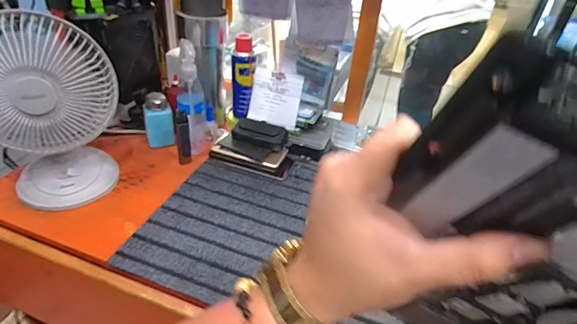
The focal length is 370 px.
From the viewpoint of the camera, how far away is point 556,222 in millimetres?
166

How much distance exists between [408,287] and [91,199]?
575mm

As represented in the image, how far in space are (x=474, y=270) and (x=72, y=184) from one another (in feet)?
2.04

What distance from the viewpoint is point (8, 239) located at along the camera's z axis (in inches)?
21.35

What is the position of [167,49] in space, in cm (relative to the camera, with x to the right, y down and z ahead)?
(-27.3, -25.3, 83.7)

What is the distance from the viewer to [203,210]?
617 millimetres

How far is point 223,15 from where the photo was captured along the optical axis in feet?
2.34

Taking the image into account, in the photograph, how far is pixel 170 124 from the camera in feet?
2.43

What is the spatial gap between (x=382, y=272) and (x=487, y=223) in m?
0.06

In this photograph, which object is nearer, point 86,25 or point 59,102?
point 59,102

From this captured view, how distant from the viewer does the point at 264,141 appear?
2.312ft

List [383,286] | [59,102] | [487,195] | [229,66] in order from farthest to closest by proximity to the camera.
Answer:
1. [229,66]
2. [59,102]
3. [383,286]
4. [487,195]

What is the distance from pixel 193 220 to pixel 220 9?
403 millimetres

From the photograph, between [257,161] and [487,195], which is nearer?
[487,195]

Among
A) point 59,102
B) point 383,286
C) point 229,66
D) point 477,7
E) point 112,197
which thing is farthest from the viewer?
point 477,7

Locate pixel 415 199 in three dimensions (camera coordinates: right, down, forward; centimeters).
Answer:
(6.9, 2.0, 20.3)

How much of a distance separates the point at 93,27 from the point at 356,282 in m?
0.69

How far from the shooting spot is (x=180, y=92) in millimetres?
707

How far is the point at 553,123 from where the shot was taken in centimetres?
12.7

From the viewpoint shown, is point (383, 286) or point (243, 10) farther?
point (243, 10)

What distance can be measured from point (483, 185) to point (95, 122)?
0.59 metres

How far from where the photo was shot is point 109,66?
56.6 cm

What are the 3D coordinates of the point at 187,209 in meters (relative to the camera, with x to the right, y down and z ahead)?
(-0.168, 0.078, 0.616)
